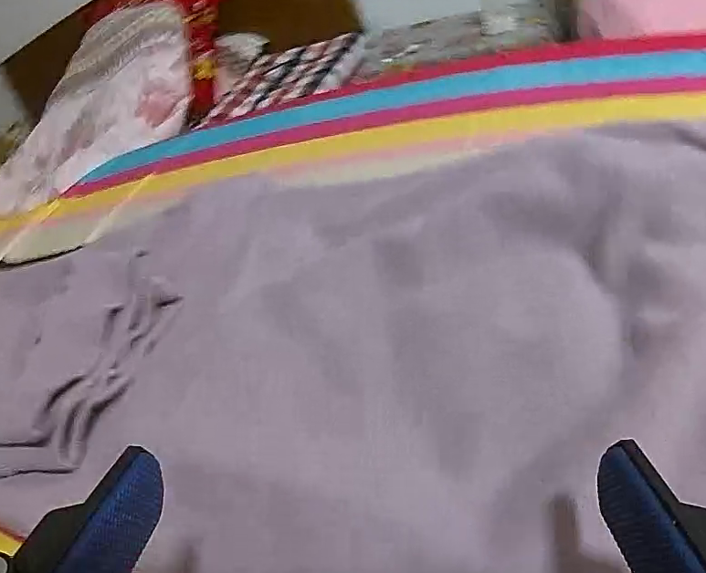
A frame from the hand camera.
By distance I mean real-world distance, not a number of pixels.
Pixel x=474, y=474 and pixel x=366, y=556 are 0.04 meters apart.
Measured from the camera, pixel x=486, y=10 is 1.30 meters away.
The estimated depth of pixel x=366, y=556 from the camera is 0.16 meters.
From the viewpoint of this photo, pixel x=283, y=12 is 1.61 meters away.
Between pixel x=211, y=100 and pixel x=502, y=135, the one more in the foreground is pixel x=502, y=135.
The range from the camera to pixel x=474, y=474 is 0.17 meters.
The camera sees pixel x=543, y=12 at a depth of 1.35 meters.
